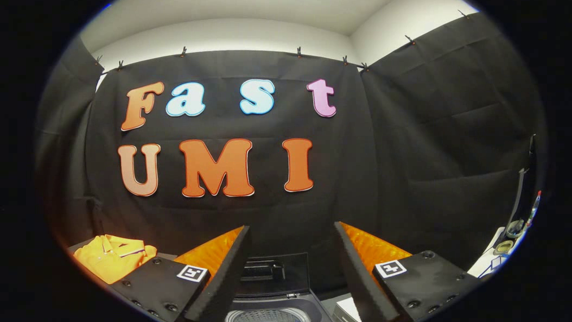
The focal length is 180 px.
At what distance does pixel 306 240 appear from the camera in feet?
3.008

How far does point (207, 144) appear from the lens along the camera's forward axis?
81.3 centimetres

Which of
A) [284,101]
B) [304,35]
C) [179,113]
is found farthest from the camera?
[304,35]

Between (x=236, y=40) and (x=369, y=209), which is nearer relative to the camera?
(x=369, y=209)

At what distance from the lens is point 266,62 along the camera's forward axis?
36.97 inches

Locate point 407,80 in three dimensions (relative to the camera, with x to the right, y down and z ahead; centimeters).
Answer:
(79.0, -59.2, 80.7)

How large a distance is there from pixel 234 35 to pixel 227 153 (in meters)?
1.518

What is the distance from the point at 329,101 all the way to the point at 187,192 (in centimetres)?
102.6

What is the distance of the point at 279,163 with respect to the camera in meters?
0.903

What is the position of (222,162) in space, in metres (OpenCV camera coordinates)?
(-0.312, 0.012, 0.827)

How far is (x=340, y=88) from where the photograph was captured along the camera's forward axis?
1069 millimetres

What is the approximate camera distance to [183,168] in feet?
2.528

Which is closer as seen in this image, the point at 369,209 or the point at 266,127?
the point at 266,127

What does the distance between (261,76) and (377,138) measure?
0.887 metres

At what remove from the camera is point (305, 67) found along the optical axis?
1008mm

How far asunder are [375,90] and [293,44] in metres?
1.080

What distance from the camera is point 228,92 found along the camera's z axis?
0.865 meters
